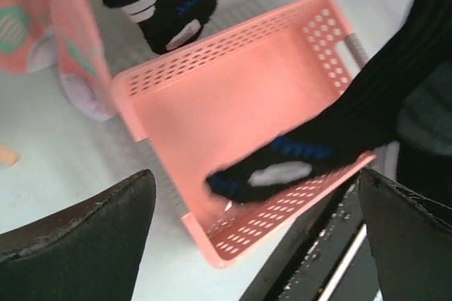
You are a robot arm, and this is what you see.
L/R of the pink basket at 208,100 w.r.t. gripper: left
